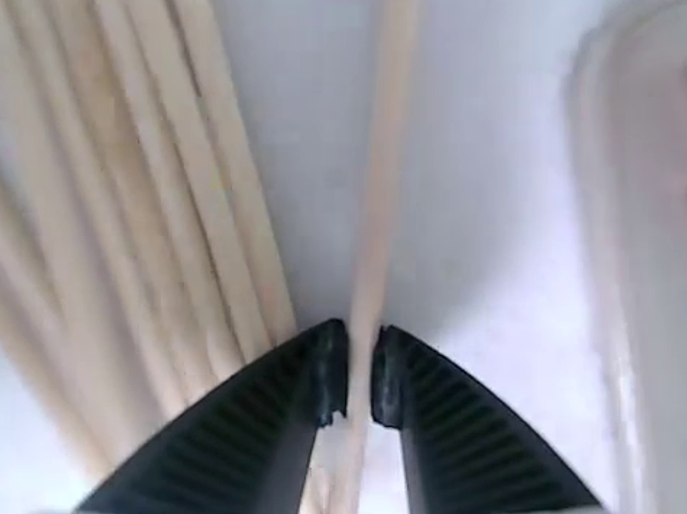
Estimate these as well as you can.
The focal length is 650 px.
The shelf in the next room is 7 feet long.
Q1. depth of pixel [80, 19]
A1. Roughly 4.3 inches

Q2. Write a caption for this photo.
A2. A black gripper holds a slender wooden stick beside a bunch of similar sticks.

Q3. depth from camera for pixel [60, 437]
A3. Roughly 5.1 inches

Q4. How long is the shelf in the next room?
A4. The shelf in the next room is 7 feet long.

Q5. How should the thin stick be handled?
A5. Grip it gently and avoid bending it, since it is thin and could snap.

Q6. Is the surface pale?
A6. Yes, it's pale.

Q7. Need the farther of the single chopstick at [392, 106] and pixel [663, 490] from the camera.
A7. Pixel [663, 490]

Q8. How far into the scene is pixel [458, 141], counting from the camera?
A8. Roughly 4.6 inches

